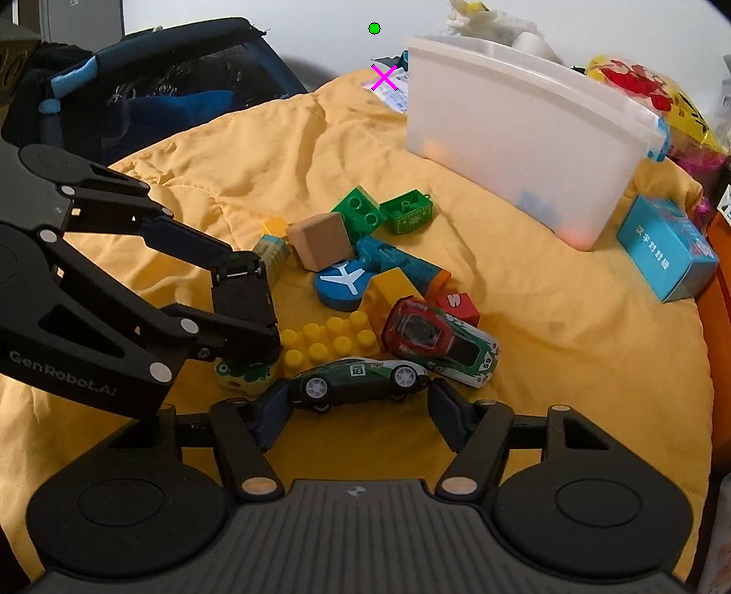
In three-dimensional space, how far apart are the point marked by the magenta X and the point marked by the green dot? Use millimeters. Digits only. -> 421
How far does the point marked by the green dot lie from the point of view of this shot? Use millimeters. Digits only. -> 682
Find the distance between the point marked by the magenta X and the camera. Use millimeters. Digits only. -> 468
